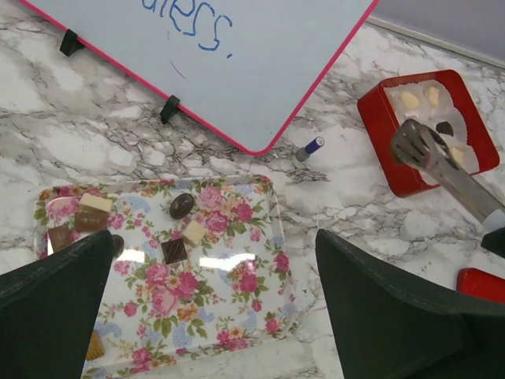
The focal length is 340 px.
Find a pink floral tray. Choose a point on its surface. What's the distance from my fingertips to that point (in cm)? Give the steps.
Where the fingertips would meet: at (212, 237), depth: about 14.9 cm
Pink floral tray: at (202, 307), depth: about 41.2 cm
Forward = object depth - fingertip depth = 41.2 - 14.9 = 26.3 cm
Right of the fingertips: about -2.6 cm
Down from the fingertips: about 11.8 cm
Distance = sqrt(forward^2 + right^2 + down^2) = sqrt(26.3^2 + (-2.6)^2 + 11.8^2) = 28.9 cm
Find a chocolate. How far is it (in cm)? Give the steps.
Location: (181, 207)
Opposite edges: (171, 217), (192, 195)
Apparent size = sqrt((192 - 171)^2 + (217 - 195)^2) = 30 px
Actual size: about 3.6 cm
Distance = focal length * actual size / apparent size = 340 * 3.6 / 30 = 40.8 cm
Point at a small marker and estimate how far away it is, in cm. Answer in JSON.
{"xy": [301, 154], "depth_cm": 49.9}
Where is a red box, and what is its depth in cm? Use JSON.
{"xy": [406, 183], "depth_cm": 51.9}
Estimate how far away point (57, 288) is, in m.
0.100
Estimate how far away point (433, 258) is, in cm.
53.6
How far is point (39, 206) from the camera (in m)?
0.382
